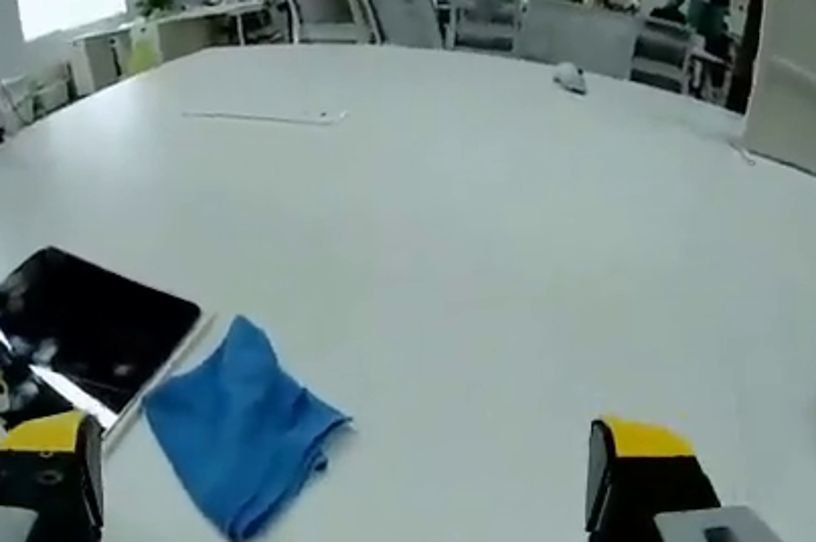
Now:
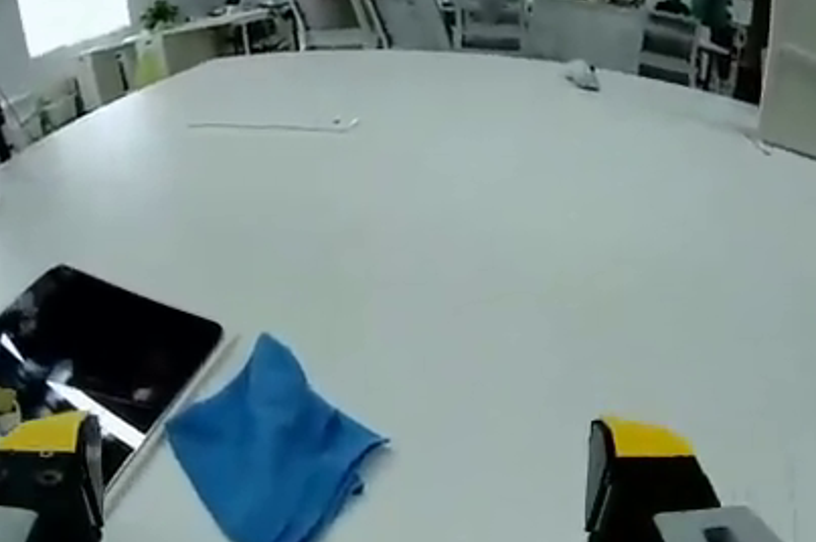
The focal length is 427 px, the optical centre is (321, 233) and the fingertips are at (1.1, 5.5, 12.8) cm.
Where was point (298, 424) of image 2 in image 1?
[267, 401]
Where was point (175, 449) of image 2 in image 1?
[150, 422]
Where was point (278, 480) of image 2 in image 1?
[247, 454]
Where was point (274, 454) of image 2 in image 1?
[244, 429]
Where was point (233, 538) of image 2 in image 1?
[203, 509]
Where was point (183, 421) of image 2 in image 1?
[159, 395]
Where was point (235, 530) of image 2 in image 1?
[205, 501]
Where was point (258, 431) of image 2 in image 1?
[229, 407]
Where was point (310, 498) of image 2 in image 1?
[276, 472]
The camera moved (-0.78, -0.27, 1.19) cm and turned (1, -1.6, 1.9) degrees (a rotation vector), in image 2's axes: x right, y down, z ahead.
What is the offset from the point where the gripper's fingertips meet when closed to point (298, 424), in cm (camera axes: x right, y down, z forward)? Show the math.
Match in image 1: (267, 401)
Lens distortion: small
Corrected for the turn = (267, 401) rotated by (-1, 1.6, -1.9) degrees = (284, 411)
Parallax in x = 284 - 298 = -14 px
Pixels from centre = 284 - 321 = -37 px
Depth = (focal length · move right - pixels from centre · move ahead) / parallax = (427 · (-0.78) - (-37) · 1.19) / (-14) = (-333.06 - (-44.03)) / (-14) = -289.03 / (-14) = 20.6 cm
Right of the camera ≈ -1.2 cm
Down from the camera ≈ 10.0 cm
Offset = (right, down, depth) - fingertips = (-1.2, 10.0, 20.6) - (1.1, 5.5, 12.8) = (-2.3, 4.5, 7.8) cm
Between the fingers? no
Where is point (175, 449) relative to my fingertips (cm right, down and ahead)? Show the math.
Match in image 1: (150, 422)
Lens distortion: too large to triangulate
Estimated depth ≈ 19.3 cm
Right of the camera ≈ -7.6 cm
Down from the camera ≈ 11.3 cm
Offset = (right, down, depth) - fingertips = (-7.6, 11.3, 19.3) - (1.1, 5.5, 12.8) = (-8.7, 5.8, 6.5) cm
Between the fingers? no
